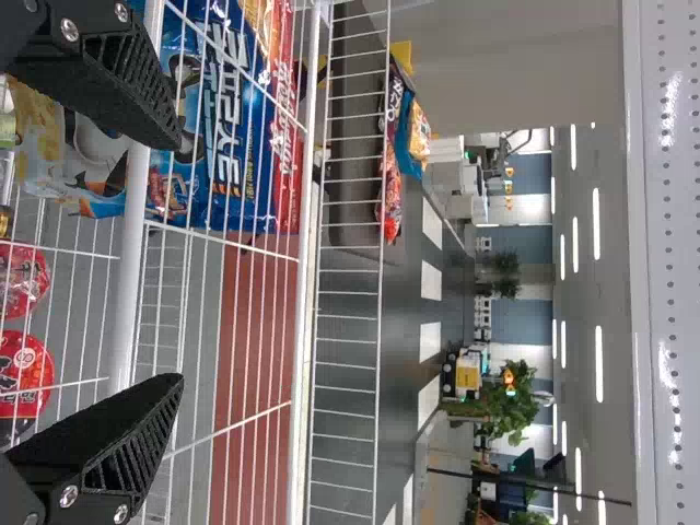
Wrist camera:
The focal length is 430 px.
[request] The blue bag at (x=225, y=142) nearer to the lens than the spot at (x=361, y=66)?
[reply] Yes.
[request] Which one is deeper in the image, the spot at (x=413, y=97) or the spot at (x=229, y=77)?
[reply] I think the spot at (x=413, y=97).
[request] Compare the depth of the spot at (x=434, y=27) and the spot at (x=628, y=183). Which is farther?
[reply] The spot at (x=434, y=27) is deeper.
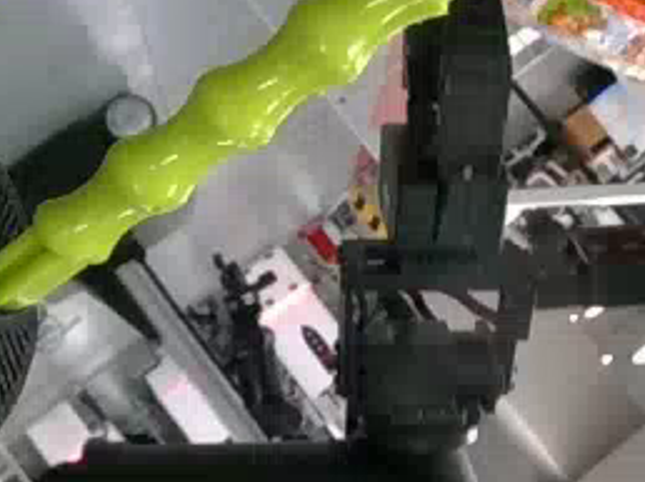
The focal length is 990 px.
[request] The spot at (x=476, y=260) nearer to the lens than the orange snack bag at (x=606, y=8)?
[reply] Yes.
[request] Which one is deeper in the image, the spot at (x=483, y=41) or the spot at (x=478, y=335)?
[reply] I think the spot at (x=478, y=335).
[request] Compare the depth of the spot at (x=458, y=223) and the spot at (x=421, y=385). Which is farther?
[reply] The spot at (x=421, y=385) is deeper.
